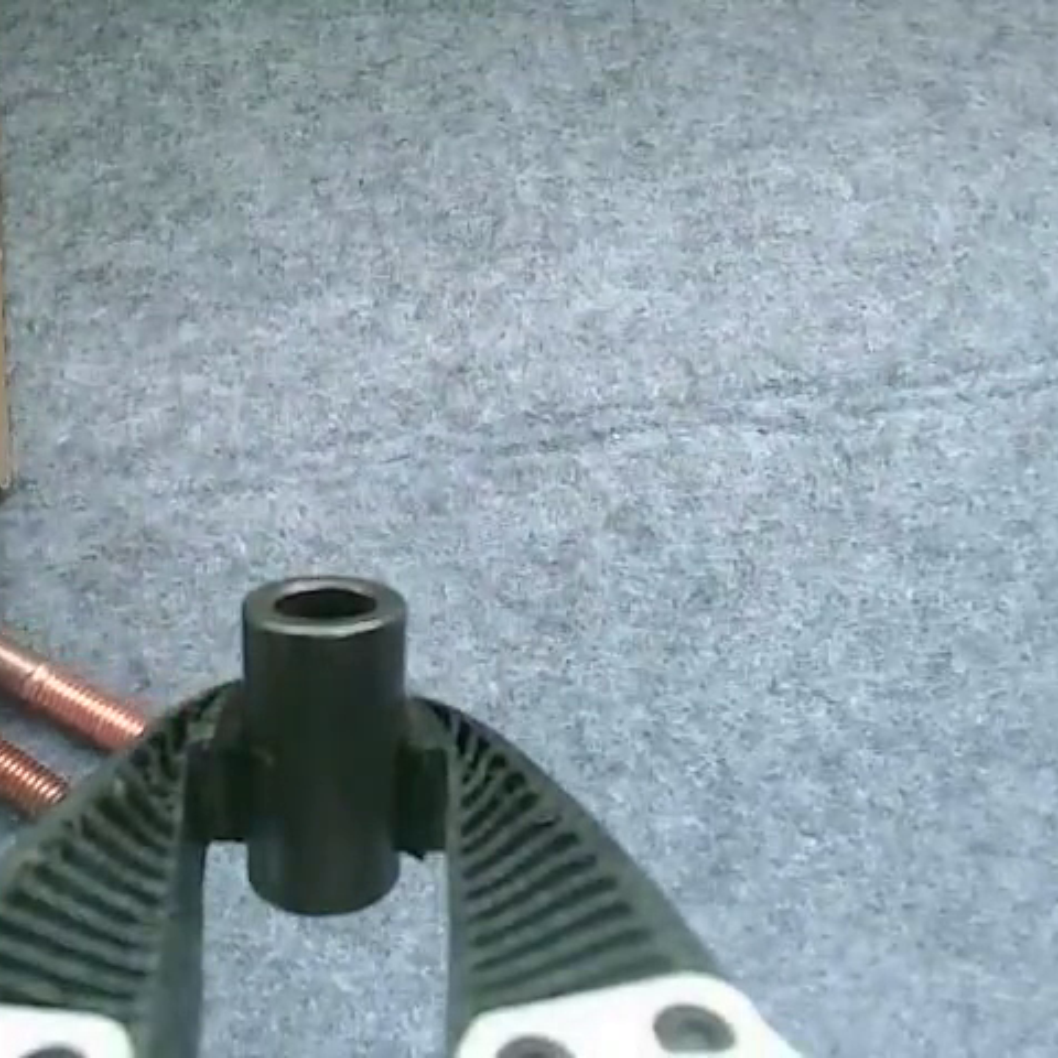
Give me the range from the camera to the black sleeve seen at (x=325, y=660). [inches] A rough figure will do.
4 inches
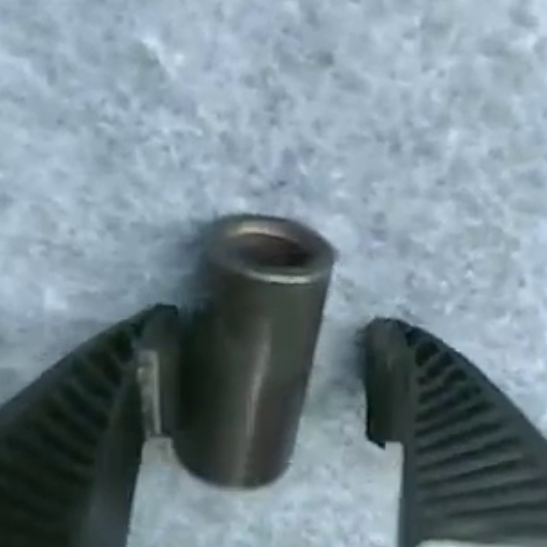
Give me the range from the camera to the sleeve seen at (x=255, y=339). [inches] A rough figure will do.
4 inches
